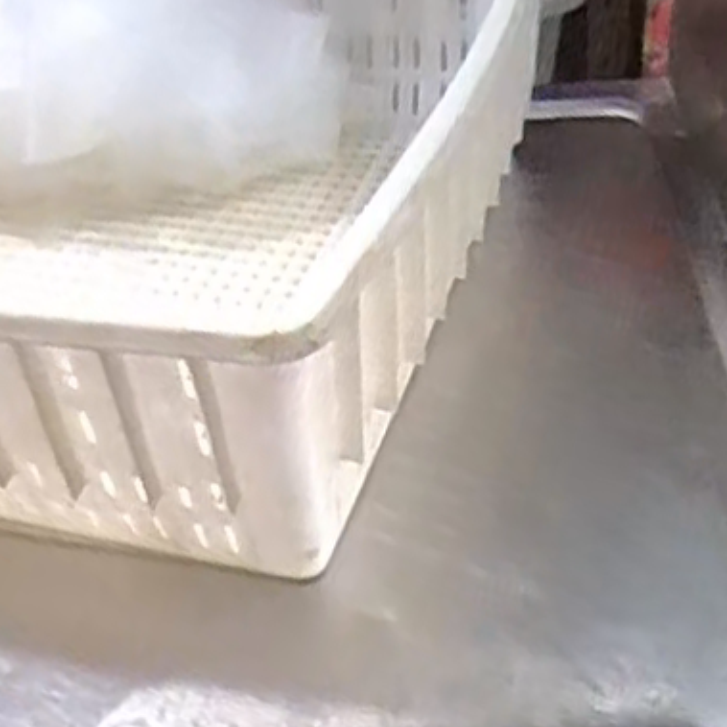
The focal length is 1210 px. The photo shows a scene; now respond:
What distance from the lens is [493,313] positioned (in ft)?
2.483

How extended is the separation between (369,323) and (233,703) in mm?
174

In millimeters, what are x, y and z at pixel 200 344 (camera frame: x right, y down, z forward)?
(-61, -7, 452)

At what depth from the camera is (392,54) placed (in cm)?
88.8

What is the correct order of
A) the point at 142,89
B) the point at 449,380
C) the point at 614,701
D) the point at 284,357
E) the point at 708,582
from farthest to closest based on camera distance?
the point at 142,89 > the point at 449,380 > the point at 708,582 > the point at 614,701 > the point at 284,357

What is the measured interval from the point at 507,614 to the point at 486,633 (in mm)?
16

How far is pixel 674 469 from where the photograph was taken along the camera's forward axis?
2.093 feet

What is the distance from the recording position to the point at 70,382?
502 millimetres

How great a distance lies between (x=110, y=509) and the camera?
576 millimetres

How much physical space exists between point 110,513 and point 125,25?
0.428m

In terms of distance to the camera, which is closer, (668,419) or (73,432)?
(73,432)

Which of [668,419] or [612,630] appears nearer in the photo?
[612,630]

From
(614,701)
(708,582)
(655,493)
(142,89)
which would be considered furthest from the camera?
(142,89)

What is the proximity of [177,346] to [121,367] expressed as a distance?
4.1 cm

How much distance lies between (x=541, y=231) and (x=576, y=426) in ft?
0.776

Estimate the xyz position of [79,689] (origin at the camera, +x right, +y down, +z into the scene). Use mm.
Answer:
(-127, 146, 546)

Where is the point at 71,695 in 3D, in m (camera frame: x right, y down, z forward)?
(-0.129, 0.147, 0.542)

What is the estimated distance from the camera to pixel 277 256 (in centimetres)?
80.4

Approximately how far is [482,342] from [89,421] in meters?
0.294

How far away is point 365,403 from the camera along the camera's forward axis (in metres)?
0.550

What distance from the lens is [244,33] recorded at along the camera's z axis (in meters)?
0.851

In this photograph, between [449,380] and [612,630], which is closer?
[612,630]

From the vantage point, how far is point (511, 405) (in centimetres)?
69.2
